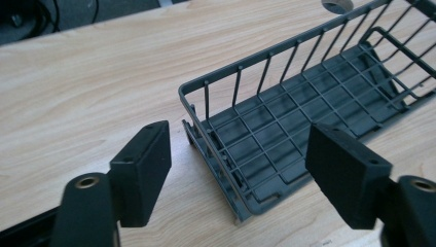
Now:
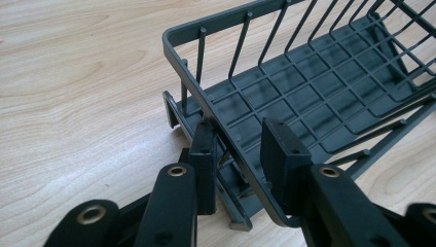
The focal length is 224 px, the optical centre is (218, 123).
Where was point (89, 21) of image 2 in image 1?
[175, 114]
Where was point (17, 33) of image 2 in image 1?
[116, 130]
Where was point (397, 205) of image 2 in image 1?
out of view
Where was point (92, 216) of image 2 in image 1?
on the gripper
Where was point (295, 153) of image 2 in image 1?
on the gripper
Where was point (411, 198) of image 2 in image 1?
out of view
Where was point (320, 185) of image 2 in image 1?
on the gripper
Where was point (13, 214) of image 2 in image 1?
out of view
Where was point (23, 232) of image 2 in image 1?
out of view
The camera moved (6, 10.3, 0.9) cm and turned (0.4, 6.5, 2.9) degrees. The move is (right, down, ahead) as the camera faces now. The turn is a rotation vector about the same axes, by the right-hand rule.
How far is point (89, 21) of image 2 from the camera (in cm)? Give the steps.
Same point in image 1: (175, 114)
Lens distortion: small
Corrected for the turn = (175, 114) rotated by (-0.4, -6.5, -2.9) degrees = (148, 118)
Parallax in y = 118 − 21 = 97 px
Pixels from centre = 118 − 123 = -5 px
Depth = (focal length × move down − pixels from centre × move ahead) / parallax = (224 × 10.3 − (-5) × 0.9) / 97 = (2307.2 − (-4.5)) / 97 = 2311.7 / 97 = 23.8 cm
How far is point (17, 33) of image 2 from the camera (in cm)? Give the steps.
Same point in image 1: (116, 130)
Lens distortion: small
Corrected for the turn = (116, 130) rotated by (-0.4, -6.5, -2.9) degrees = (84, 138)
Parallax in y = 138 − 33 = 105 px
Pixels from centre = 138 − 123 = 15 px
Depth = (focal length × move down − pixels from centre × move ahead) / parallax = (224 × 10.3 − 15 × 0.9) / 105 = (2307.2 − 13.5) / 105 = 2293.7 / 105 = 21.8 cm
